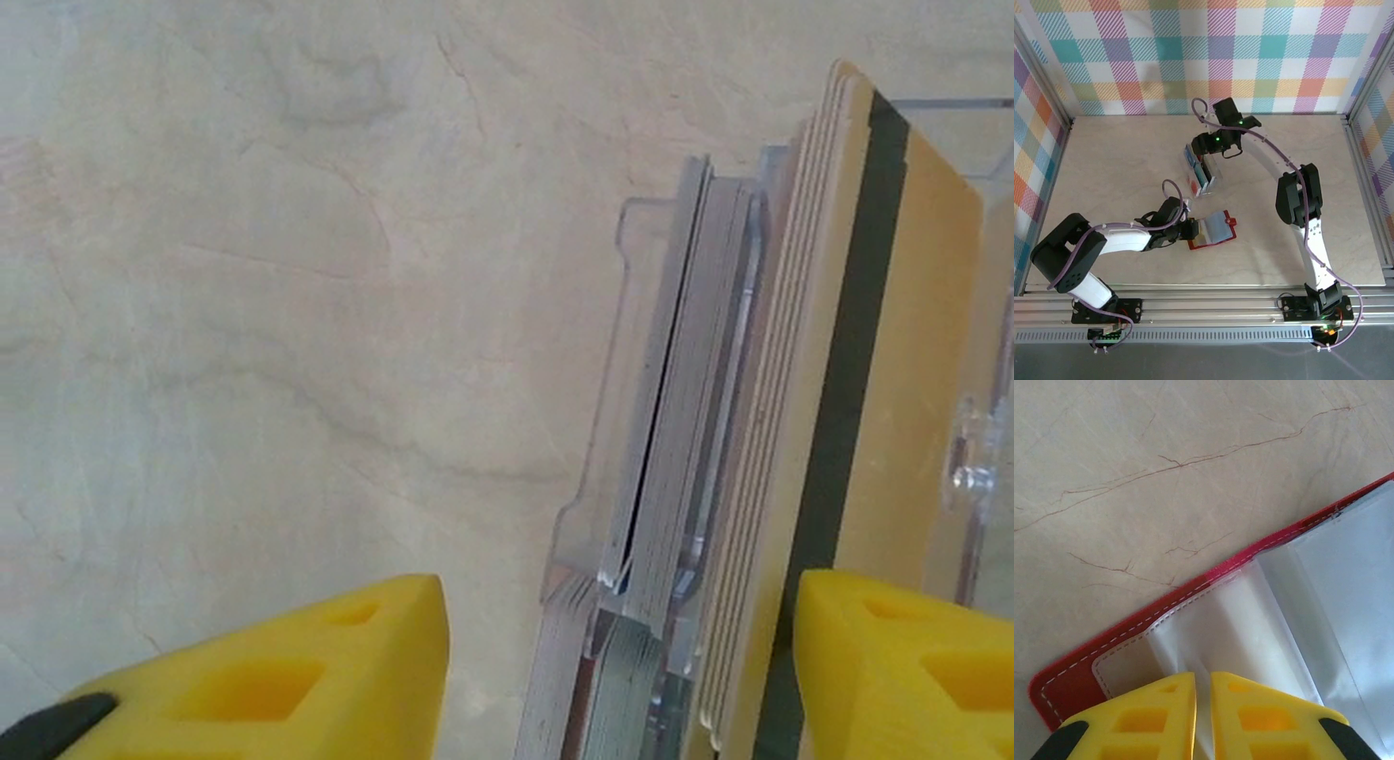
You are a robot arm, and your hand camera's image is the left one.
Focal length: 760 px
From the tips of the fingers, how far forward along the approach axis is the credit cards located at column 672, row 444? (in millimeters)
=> 50 millimeters
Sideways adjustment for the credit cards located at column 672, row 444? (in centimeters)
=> 1.1 centimeters to the right
